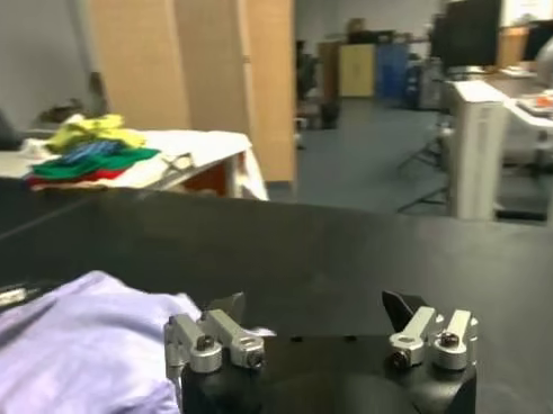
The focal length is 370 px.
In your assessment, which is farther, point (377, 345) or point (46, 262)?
point (46, 262)

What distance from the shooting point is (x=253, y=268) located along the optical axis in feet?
1.702

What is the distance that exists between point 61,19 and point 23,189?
4054 mm

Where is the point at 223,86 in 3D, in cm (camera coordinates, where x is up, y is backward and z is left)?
(75.5, -234.9, 32.6)

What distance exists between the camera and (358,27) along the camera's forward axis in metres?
5.951

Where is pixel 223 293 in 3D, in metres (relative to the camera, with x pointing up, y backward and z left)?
(-0.109, -0.472, 0.066)

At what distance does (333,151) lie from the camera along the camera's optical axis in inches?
158.99

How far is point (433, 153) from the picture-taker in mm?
3496

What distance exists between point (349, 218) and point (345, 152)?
11.405 feet

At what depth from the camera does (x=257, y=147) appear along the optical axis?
2.818 metres

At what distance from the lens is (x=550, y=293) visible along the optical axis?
15.87 inches

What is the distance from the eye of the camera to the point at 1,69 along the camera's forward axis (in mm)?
3699

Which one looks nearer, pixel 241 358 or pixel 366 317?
pixel 241 358

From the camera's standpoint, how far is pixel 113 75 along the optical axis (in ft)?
7.938

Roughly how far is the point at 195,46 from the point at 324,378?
250.5 cm

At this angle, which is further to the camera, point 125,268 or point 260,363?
point 125,268

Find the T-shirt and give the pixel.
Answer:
(59,338)

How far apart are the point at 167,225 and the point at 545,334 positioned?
580 mm
